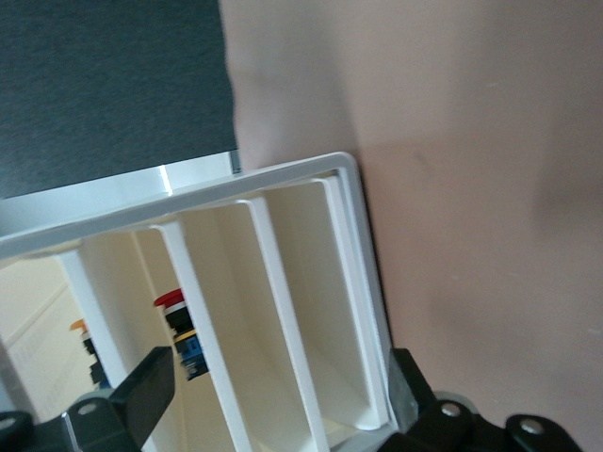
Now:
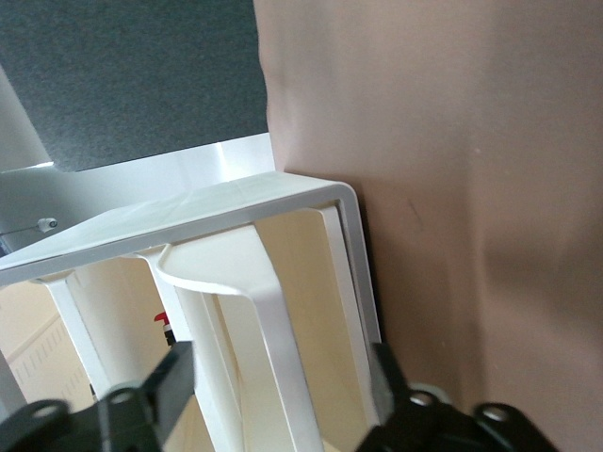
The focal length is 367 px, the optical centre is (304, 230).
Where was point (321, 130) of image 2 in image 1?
[309, 115]
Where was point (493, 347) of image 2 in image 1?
[508, 255]
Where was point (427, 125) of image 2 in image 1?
[437, 76]
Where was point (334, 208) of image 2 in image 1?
[333, 177]
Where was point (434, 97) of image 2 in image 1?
[446, 49]
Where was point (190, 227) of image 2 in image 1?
[206, 193]
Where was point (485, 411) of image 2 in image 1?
on the gripper
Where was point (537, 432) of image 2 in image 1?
on the gripper
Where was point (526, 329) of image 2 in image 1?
[542, 224]
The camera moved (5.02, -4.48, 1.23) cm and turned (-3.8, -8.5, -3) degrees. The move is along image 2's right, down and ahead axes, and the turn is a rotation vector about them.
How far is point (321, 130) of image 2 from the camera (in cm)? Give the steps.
Same point in image 1: (309, 115)
Lens distortion: small
With the camera's turn undone = (309, 115) rotated by (3.8, 8.5, 3) degrees = (372, 88)
Shift in x = 372 - 321 = 51 px
Pixels from centre = 372 - 304 = 68 px
Depth = (focal length * move right - pixels from centre * move ahead) / shift = (367 * 5.02 - 68 * 1.23) / 51 = (1842.34 - 83.64) / 51 = 1758.7 / 51 = 34.5 cm
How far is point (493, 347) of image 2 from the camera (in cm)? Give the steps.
Same point in image 1: (508, 255)
Lens distortion: small
With the camera's turn undone = (508, 255) rotated by (3.8, 8.5, 3) degrees = (584, 245)
Shift in y = 245 - 347 = -102 px
Pixels from centre = 245 - 230 = 15 px
Depth = (focal length * move down - pixels from centre * move ahead) / shift = (367 * (-4.48) - 15 * 1.23) / (-102) = (-1644.16 - 18.45) / (-102) = -1662.61 / (-102) = 16.3 cm
